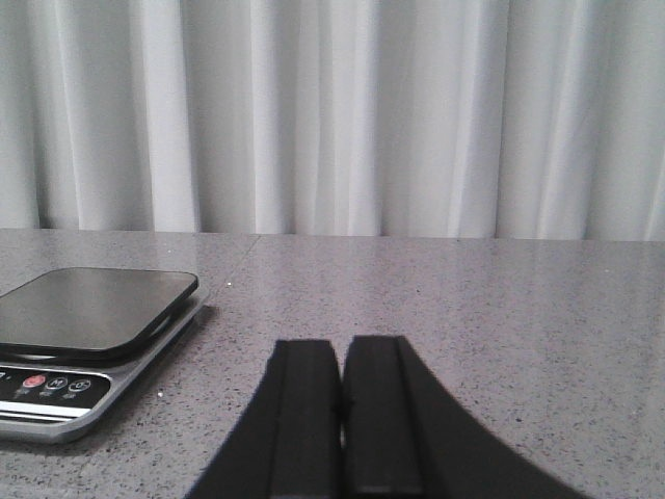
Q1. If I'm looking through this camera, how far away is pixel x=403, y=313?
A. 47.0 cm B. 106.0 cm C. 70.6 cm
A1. A

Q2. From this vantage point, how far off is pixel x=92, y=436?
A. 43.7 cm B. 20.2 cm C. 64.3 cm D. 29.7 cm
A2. D

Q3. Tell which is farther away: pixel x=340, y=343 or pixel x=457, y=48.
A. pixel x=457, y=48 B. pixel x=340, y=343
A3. A

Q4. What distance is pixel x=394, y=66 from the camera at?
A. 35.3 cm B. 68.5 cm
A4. B

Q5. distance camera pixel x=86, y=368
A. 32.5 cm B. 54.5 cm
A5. A

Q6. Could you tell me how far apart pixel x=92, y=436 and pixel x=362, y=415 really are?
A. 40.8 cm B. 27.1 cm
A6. B

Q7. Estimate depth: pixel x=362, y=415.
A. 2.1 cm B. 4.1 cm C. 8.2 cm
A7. C

